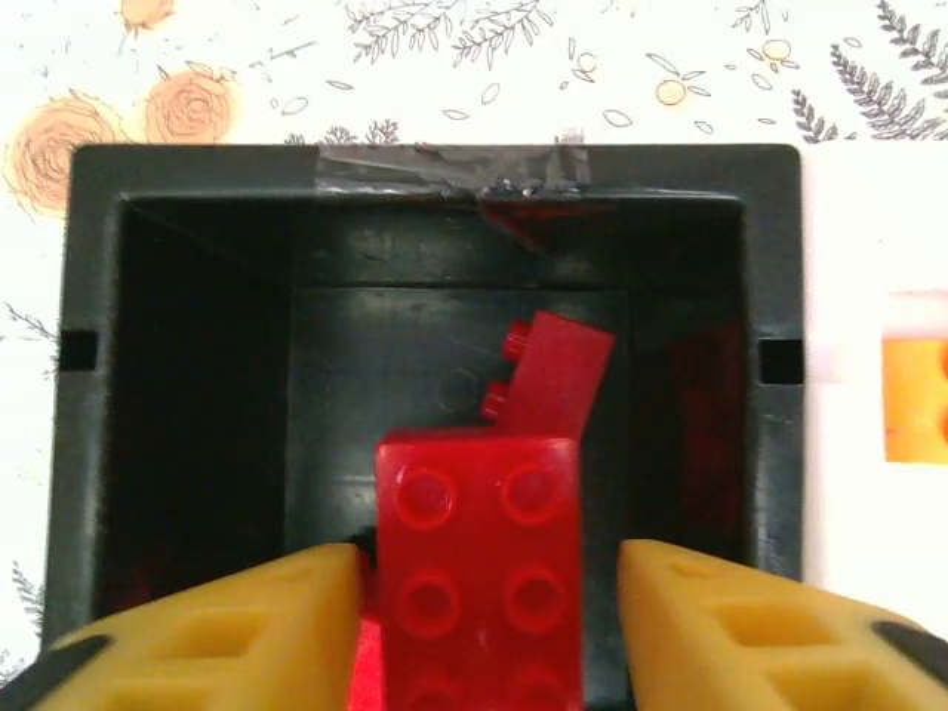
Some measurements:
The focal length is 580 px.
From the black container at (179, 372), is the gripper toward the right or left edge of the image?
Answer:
right
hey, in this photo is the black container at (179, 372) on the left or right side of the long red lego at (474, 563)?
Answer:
left
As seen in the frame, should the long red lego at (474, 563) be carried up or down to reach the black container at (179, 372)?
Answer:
up
